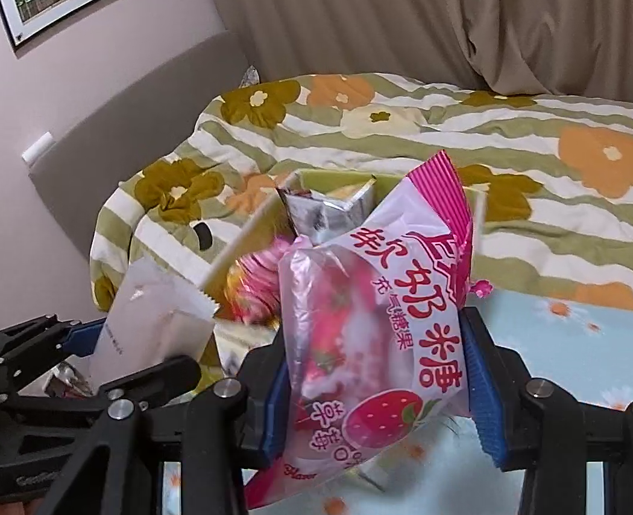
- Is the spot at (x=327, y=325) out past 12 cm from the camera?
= no
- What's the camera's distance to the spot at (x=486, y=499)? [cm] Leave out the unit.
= 25.8
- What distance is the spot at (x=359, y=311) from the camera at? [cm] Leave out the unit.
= 9.3
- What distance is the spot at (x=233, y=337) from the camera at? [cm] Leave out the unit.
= 28.2
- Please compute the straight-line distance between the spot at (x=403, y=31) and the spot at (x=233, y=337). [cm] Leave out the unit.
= 132.3
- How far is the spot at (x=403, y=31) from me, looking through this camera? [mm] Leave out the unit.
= 1173
